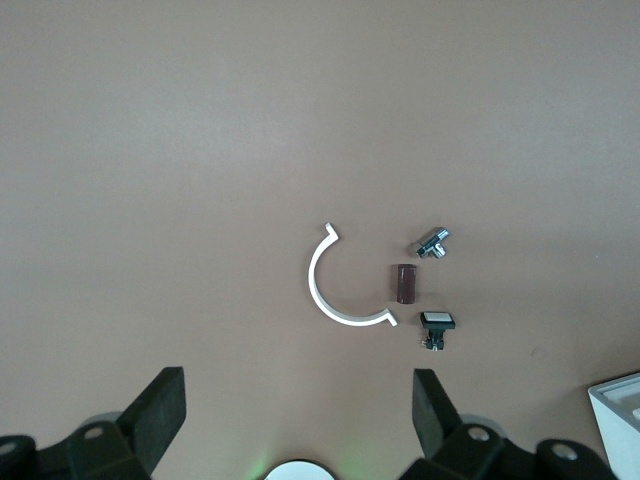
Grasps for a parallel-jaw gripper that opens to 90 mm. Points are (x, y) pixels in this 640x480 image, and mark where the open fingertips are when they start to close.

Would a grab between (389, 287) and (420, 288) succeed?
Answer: Yes

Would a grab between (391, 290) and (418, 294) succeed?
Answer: Yes

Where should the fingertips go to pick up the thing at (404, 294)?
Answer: [[390, 282], [419, 282]]

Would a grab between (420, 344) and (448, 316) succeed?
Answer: No

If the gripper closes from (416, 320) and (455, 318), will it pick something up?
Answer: Yes

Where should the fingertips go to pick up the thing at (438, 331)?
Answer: [[412, 329], [462, 322]]

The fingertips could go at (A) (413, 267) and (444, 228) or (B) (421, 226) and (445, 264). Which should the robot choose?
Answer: B

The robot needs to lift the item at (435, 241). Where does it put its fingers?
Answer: [[423, 232], [444, 258]]

